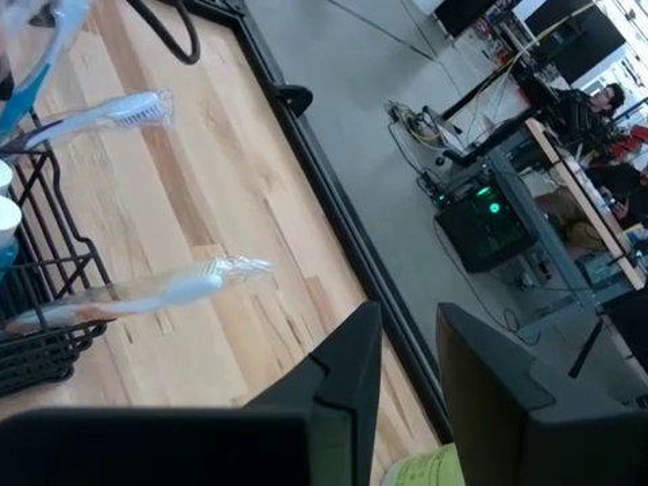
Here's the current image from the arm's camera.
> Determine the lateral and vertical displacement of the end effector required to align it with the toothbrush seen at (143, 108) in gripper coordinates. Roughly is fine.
14 cm left, 4 cm up
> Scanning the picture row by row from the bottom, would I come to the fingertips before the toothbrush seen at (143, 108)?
yes
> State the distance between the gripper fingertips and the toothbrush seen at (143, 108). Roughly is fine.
23 cm
